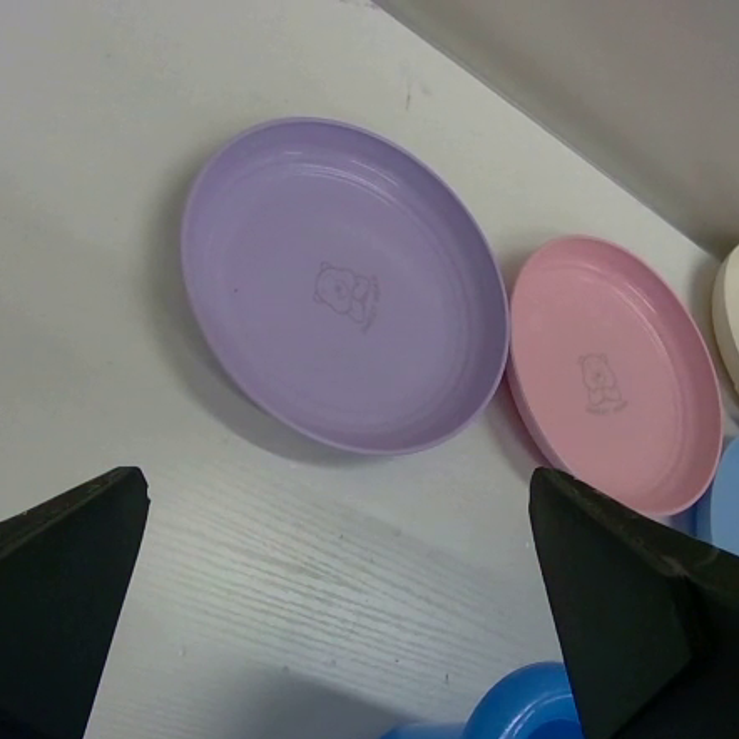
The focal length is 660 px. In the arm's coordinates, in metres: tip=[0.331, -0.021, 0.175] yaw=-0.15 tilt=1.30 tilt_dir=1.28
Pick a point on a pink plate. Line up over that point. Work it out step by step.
Pink plate: pixel (611, 366)
Spot straight below the gripper: (180, 574)
Error right in the image ≈ 0.284 m
Error up in the image ≈ 0.160 m
Image right, in the arm's axes = (cos(yaw), sin(yaw)) = (cos(-0.15), sin(-0.15)) = (0.989, -0.149)
Image up, in the arm's axes = (-sin(yaw), cos(yaw)) = (0.149, 0.989)
Move = error right · image right + error up · image up = 0.284 · (0.989, -0.149) + 0.160 · (0.149, 0.989) = (0.305, 0.116) m
New position = tip + move = (0.331, -0.021) + (0.305, 0.116) = (0.636, 0.095) m
Distance to move = √(0.305² + 0.116²) = 0.326 m
Already lined up (within 0.02 m)? 0.326 ≥ 0.02, so no
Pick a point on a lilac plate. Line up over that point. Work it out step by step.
Lilac plate: pixel (343, 283)
Spot straight below the gripper: (180, 574)
Error right in the image ≈ 0.073 m
Error up in the image ≈ 0.166 m
Image right, in the arm's axes = (cos(yaw), sin(yaw)) = (cos(-0.15), sin(-0.15)) = (0.989, -0.149)
Image up, in the arm's axes = (-sin(yaw), cos(yaw)) = (0.149, 0.989)
Move = error right · image right + error up · image up = 0.073 · (0.989, -0.149) + 0.166 · (0.149, 0.989) = (0.097, 0.153) m
New position = tip + move = (0.331, -0.021) + (0.097, 0.153) = (0.428, 0.132) m
Distance to move = √(0.097² + 0.153²) = 0.181 m
Already lined up (within 0.02 m)? 0.181 ≥ 0.02, so no
